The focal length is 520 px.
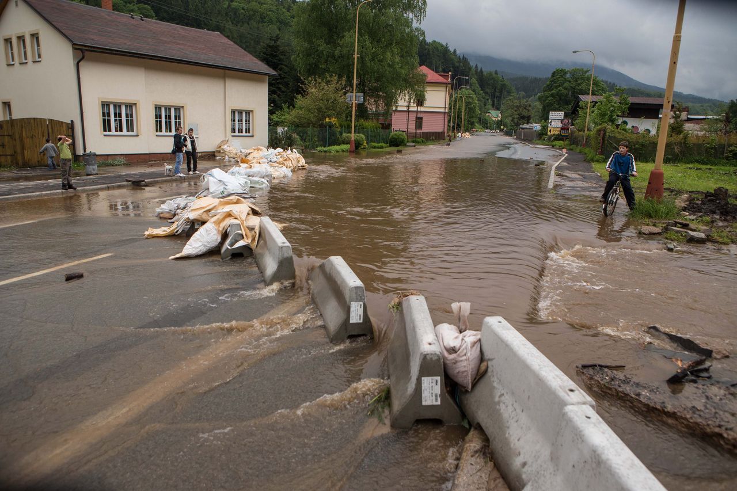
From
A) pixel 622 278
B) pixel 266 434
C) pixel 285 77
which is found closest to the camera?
pixel 266 434

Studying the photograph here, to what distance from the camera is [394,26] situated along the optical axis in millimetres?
42250

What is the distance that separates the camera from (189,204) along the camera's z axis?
11633 mm

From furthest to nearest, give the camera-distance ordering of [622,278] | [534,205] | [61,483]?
[534,205] → [622,278] → [61,483]

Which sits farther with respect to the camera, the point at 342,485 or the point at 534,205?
the point at 534,205

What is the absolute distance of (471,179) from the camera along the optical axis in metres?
22.2

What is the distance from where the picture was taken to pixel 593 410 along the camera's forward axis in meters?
2.97

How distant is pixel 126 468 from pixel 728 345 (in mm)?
5713

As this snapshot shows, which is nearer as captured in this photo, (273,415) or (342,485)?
(342,485)

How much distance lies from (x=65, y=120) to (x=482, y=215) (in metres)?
20.4

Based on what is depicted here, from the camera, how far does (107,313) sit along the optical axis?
6.11m

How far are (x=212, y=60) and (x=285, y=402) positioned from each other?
28.9 m

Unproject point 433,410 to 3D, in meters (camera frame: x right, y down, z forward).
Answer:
(0.51, 1.28, 4.05)

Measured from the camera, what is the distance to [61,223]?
11.3 meters

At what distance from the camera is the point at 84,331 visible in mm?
5621

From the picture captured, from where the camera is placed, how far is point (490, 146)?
59.4 metres

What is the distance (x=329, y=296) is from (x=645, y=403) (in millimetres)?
3445

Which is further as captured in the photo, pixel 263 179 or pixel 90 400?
pixel 263 179

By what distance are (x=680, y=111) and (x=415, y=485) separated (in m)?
49.5

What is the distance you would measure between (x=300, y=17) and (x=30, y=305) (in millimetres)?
41457

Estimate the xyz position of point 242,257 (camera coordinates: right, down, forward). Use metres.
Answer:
(-2.17, 0.20, 8.96)

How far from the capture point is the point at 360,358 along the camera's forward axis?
5.24 m

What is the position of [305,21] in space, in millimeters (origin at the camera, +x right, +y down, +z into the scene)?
(-5153, -18352, 42750)
